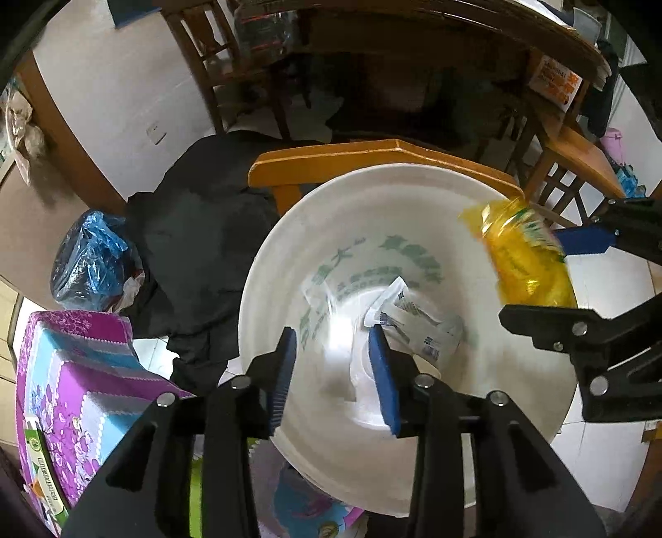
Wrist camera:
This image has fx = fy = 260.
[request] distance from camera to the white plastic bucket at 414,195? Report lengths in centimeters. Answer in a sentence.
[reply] The estimated depth of the white plastic bucket at 414,195 from the camera is 21.3 cm.
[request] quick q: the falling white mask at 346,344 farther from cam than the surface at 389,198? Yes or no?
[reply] yes
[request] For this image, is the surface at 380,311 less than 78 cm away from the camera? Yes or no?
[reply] yes
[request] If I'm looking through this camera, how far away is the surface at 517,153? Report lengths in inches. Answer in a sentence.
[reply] Looking through the camera, the surface at 517,153 is about 24.9 in away.
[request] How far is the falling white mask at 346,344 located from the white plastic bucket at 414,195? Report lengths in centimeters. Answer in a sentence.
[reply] Measured in 3D, the distance from the falling white mask at 346,344 to the white plastic bucket at 414,195 is 22.3 cm.
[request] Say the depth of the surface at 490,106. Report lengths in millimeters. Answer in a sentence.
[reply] In this image, the depth of the surface at 490,106 is roughly 741 mm.
